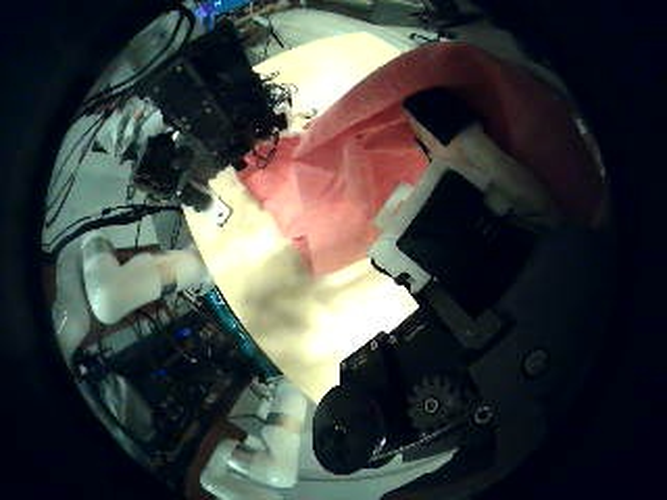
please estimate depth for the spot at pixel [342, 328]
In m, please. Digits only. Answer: 0.293
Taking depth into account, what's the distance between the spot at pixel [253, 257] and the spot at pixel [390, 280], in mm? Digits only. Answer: 272
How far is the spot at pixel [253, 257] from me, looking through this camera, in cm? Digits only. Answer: 29.9
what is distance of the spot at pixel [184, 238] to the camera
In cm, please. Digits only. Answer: 39.7
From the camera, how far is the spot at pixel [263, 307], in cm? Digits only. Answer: 30.5
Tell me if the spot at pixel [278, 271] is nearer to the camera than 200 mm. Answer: No.
